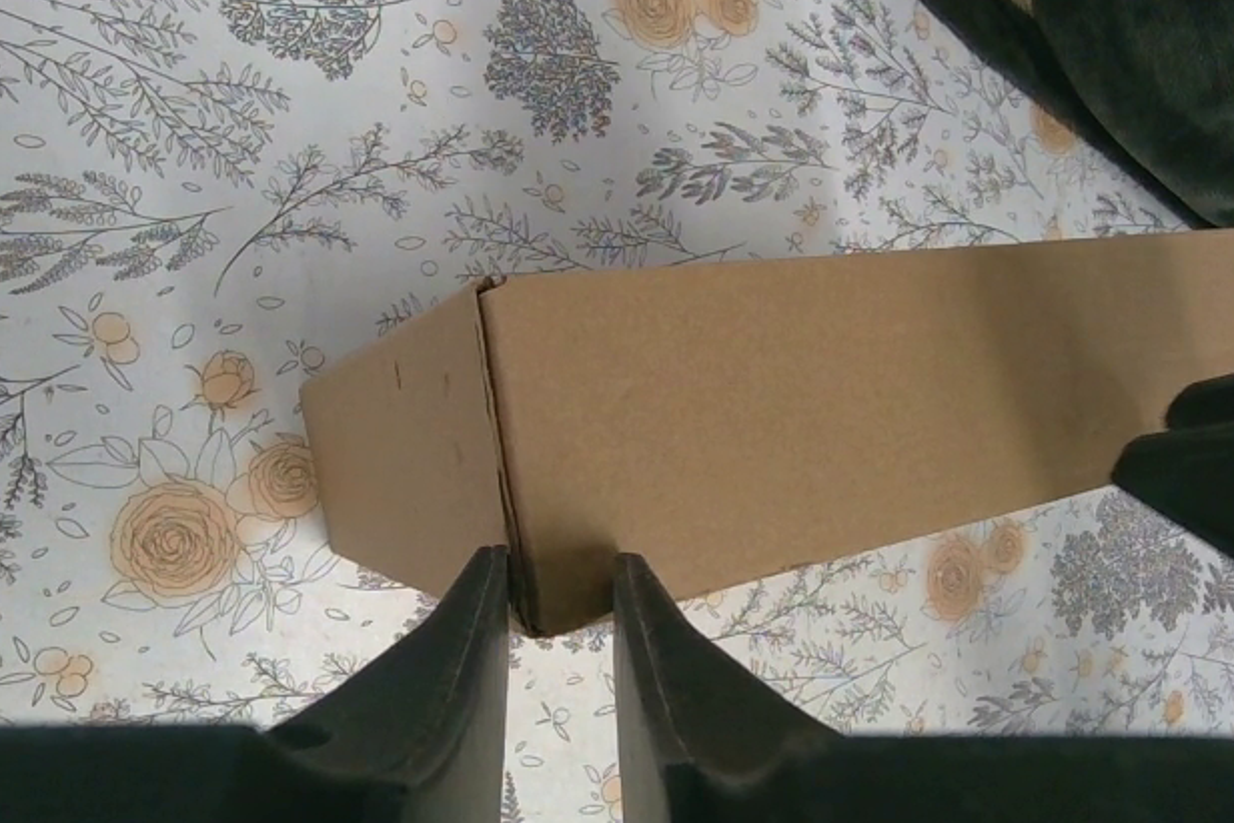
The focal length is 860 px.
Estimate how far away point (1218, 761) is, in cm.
3.4
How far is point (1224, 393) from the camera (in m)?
0.195
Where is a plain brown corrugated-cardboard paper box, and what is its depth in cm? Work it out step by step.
Location: (754, 419)
Edge pixels: (781, 261), (854, 552)
Apparent size = √((854 − 781)² + (552 − 261)²) = 300 px
True size ≈ 5.9 cm
Depth = focal length × true size / apparent size = 860 × 5.9 / 300 = 16.9 cm
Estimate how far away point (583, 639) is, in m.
0.350
